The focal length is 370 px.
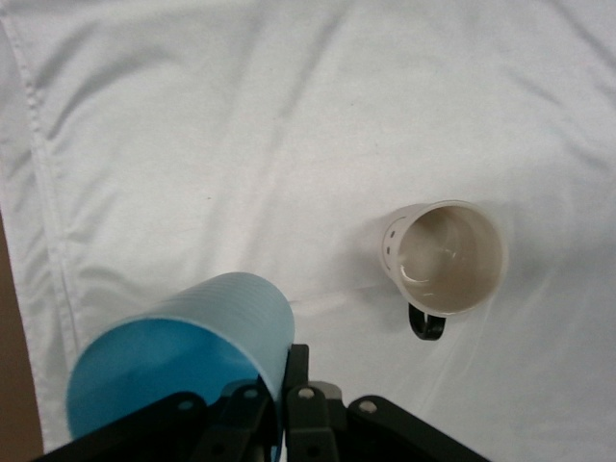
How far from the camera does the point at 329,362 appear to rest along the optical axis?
39.6cm

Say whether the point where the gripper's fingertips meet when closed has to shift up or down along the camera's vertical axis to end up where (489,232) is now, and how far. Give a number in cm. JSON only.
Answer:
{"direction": "up", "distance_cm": 6.4}

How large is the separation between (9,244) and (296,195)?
30.0 centimetres

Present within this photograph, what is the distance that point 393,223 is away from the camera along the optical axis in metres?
0.347

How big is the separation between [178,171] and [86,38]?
155 mm

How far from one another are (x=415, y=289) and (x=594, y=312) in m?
0.198

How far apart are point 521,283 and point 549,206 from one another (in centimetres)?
8.4

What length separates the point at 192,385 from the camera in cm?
18.3

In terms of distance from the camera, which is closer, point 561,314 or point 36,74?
point 36,74

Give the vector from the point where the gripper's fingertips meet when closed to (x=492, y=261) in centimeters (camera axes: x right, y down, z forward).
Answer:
(16.5, -4.0, 15.2)

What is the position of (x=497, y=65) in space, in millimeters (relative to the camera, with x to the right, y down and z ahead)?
(185, -168, 368)

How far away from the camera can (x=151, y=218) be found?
378 millimetres

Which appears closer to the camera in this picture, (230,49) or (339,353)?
(230,49)

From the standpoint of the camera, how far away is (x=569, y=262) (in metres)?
0.387

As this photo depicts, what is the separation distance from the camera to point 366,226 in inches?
15.03

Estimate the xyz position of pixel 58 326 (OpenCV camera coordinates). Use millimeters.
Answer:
(-265, 96, 387)

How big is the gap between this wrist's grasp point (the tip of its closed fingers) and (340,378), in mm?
254

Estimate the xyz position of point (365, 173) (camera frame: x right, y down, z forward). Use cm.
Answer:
(5.5, -6.2, 37.6)

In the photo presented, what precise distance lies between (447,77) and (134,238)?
35.4 centimetres

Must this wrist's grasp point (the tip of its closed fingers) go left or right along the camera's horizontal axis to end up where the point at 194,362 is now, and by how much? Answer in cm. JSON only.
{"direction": "left", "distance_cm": 5.0}

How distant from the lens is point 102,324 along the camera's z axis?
387mm

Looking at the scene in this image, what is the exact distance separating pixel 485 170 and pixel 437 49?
13.0cm

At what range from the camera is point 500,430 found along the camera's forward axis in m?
0.406

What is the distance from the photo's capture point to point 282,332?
6.49 inches
